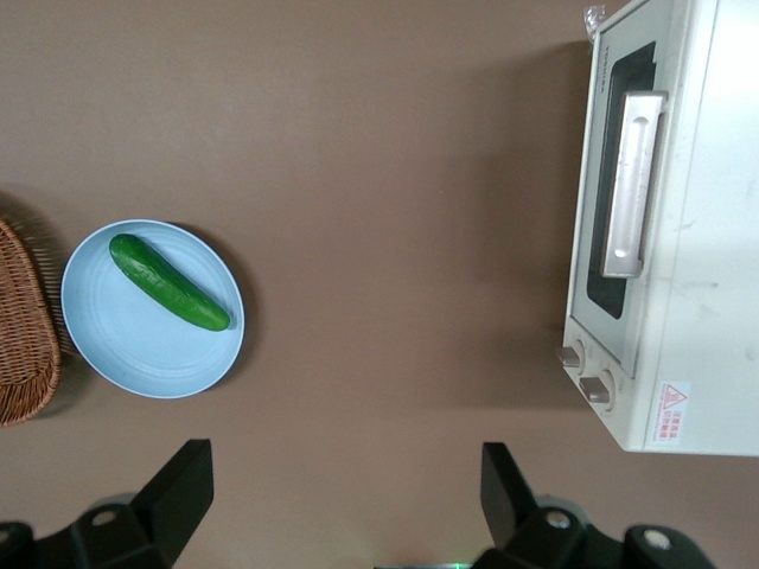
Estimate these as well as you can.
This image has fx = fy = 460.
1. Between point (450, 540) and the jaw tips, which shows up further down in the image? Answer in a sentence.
Point (450, 540) is further down in the image.
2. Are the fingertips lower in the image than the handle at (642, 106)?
Yes.
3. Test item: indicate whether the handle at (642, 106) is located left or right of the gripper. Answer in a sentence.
For alignment with the handle at (642, 106), the direction of travel is right.
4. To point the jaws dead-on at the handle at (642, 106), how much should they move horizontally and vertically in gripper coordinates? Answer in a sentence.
To line the gripper up with the handle at (642, 106) in its own frame, it should move 18.7 cm right and 15.6 cm up.
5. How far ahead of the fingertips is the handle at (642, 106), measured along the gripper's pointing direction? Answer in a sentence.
The along-axis distance from the fingertips to the handle at (642, 106) works out to 18.1 cm.
